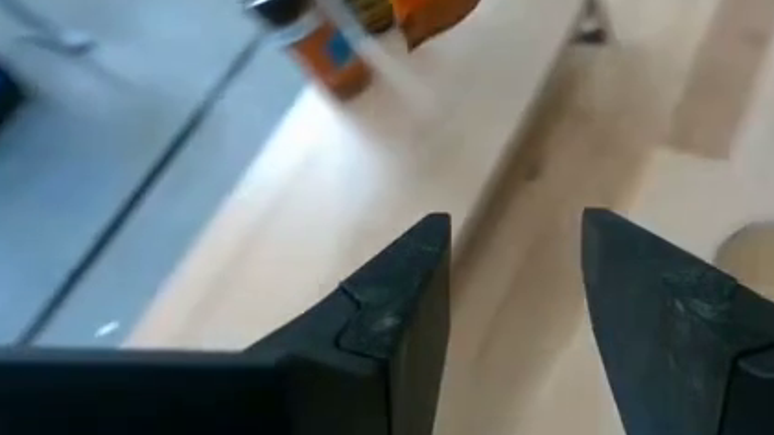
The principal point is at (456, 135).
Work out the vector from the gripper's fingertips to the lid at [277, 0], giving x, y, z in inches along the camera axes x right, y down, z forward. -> [-4.9, -4.1, 10.7]
